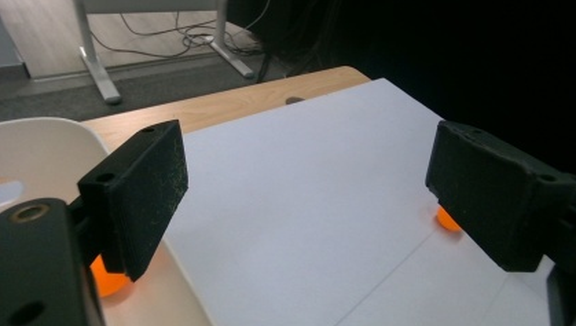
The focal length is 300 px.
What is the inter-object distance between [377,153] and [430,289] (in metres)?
0.219

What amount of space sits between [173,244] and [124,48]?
6.351ft

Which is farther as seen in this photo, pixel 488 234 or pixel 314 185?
pixel 314 185

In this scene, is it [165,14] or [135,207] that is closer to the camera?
[135,207]

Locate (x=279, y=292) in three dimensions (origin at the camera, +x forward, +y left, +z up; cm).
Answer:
(28.5, 0.8, -12.4)

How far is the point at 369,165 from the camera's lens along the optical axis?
0.454 metres

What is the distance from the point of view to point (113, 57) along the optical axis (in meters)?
1.731

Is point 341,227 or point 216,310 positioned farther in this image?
point 341,227

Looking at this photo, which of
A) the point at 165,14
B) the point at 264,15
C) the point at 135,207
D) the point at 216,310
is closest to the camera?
the point at 135,207

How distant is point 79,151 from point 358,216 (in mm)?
300

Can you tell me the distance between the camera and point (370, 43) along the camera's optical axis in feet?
4.912

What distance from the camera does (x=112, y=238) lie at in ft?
0.223

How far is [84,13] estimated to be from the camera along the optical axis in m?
1.426

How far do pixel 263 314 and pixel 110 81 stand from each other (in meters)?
1.599

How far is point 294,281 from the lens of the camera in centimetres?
29.7

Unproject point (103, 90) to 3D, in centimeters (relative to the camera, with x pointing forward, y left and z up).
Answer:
(143.6, 89.2, 35.3)

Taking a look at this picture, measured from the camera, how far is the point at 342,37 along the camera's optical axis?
1618 millimetres

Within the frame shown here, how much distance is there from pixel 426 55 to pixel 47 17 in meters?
2.261

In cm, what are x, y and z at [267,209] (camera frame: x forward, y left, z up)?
(35.1, 2.4, -5.5)

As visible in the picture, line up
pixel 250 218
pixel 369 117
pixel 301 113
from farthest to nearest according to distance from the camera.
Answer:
pixel 369 117, pixel 301 113, pixel 250 218

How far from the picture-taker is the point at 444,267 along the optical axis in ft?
1.153

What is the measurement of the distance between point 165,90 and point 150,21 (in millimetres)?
914

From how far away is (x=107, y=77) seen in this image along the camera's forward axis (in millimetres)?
1511
